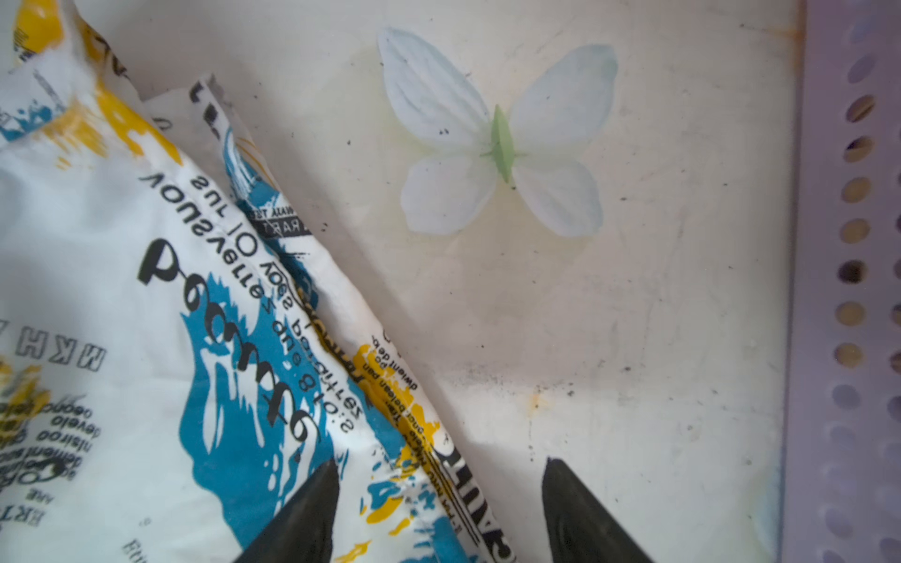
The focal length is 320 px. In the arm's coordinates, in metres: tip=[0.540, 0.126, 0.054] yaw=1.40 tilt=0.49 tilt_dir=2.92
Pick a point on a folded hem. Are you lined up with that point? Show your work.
Folded hem: at (390, 390)
Spot straight below the gripper: (436, 436)
Gap right in the picture ≈ -0.018 m
Gap up in the picture ≈ 0.017 m
Picture right, in the arm's axes = (cos(yaw), sin(yaw)) = (cos(1.40), sin(1.40)) = (0.170, 0.985)
Picture up, in the arm's axes = (-sin(yaw), cos(yaw)) = (-0.985, 0.170)
Move = gap right × picture right + gap up × picture up = -0.018 × (0.170, 0.985) + 0.017 × (-0.985, 0.170) = (-0.020, -0.015) m
Goal = tip + move = (0.540, 0.126) + (-0.020, -0.015) = (0.520, 0.111) m
Distance to move = √((-0.020)² + (-0.015)²) = 0.025 m
Lined up (within 0.02 m)? 0.025 ≥ 0.02, so no
